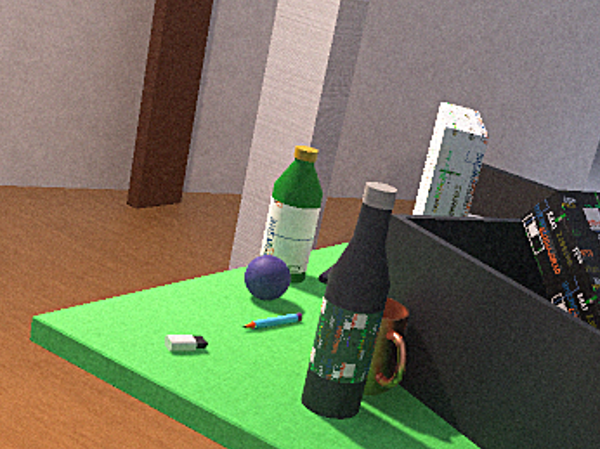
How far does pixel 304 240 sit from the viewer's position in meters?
1.246

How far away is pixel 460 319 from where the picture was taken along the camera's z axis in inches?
36.97

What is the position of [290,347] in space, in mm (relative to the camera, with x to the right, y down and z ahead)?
(-10, 139, 1059)

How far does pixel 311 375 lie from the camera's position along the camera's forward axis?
0.918 meters

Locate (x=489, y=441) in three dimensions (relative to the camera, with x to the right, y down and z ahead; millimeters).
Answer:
(187, 214, 899)

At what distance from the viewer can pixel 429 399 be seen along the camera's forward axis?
0.976m

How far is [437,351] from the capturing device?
3.171 ft

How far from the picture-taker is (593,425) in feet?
2.595

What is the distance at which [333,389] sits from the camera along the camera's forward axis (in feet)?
2.968

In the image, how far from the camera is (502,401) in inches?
34.90

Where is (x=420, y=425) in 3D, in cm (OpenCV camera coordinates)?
(12.2, 20.5, 93.4)

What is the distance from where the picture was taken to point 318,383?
0.910 m
